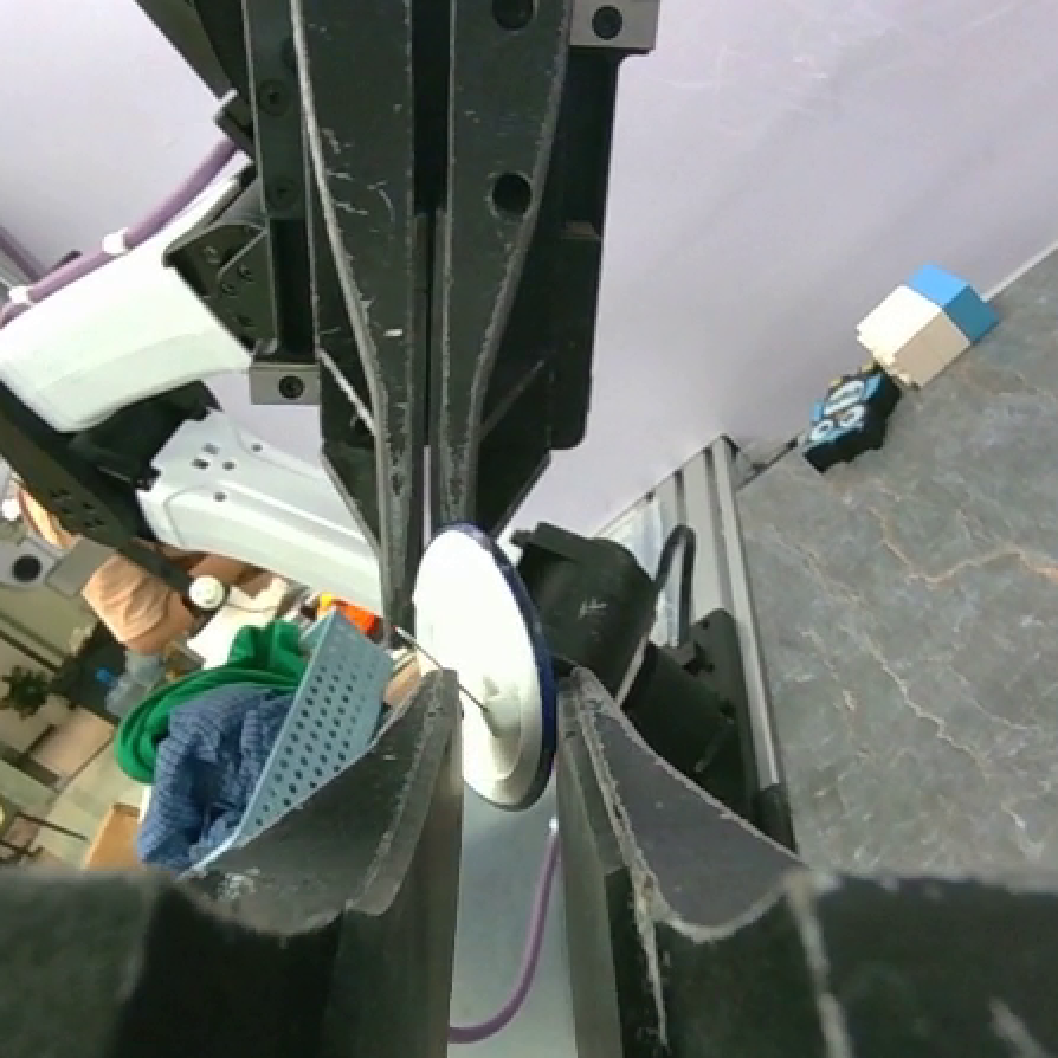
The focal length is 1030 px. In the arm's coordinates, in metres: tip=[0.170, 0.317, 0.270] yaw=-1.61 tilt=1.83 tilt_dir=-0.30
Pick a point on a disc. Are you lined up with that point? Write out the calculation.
Disc: pixel (479, 637)
Going straight down, the gripper lands: below the image
Gap right in the image ≈ 0.002 m
Gap up in the image ≈ 0.004 m
Image right, in the arm's axes = (cos(yaw), sin(yaw)) = (cos(-1.61), sin(-1.61)) = (-0.039, -0.999)
Image up, in the arm's axes = (-sin(yaw), cos(yaw)) = (0.999, -0.039)
Move = gap right × image right + gap up × image up = 0.002 × (-0.039, -0.999) + 0.004 × (0.999, -0.039) = (0.004, -0.002) m
New position = tip + move = (0.170, 0.317) + (0.004, -0.002) = (0.174, 0.315) m
Length of the move = √(0.004² + (-0.002)²) = 0.004 m
Lined up (within 0.02 m)? 0.004 < 0.02, so yes
